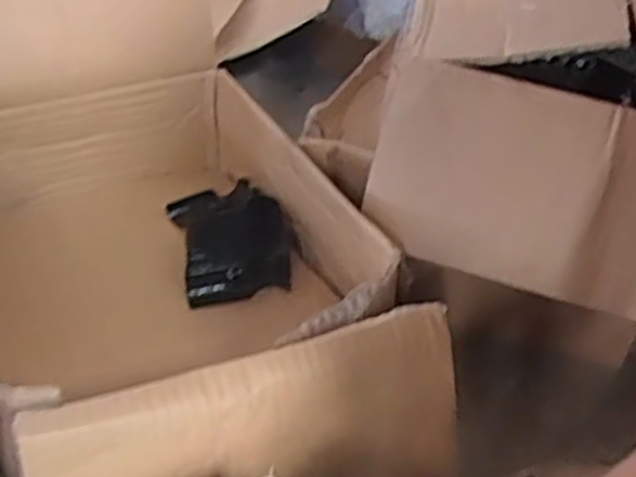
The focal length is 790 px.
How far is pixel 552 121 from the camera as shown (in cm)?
56.5

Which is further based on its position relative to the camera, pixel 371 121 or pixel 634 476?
pixel 371 121

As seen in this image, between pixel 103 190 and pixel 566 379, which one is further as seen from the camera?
pixel 103 190

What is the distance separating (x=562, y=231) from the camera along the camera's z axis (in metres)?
0.565

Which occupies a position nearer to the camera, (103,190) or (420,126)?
(420,126)

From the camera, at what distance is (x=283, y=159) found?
25.57 inches

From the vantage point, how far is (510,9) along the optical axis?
60.8 centimetres

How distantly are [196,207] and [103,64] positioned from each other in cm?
14.8

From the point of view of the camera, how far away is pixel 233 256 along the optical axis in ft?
2.012

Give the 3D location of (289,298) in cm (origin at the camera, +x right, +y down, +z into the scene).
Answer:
(-2.3, 4.9, 63.0)

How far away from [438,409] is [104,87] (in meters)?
0.416

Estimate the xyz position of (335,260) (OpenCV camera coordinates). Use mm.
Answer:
(12, 18, 607)

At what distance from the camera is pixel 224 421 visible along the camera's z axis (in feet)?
1.396

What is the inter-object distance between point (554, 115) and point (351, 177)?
0.161 metres

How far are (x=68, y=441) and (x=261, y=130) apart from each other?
1.163 ft

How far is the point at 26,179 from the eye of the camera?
701 mm

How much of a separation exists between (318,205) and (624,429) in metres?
0.278

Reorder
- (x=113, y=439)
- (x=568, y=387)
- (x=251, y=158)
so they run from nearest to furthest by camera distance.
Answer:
(x=113, y=439)
(x=568, y=387)
(x=251, y=158)

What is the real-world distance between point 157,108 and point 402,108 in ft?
0.878

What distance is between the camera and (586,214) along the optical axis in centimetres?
56.2

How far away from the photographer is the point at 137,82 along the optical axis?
0.715m

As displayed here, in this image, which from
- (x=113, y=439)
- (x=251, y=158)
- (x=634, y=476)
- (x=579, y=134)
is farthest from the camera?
(x=251, y=158)

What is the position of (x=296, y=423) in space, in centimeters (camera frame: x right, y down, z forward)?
(-1.3, 10.6, 44.5)
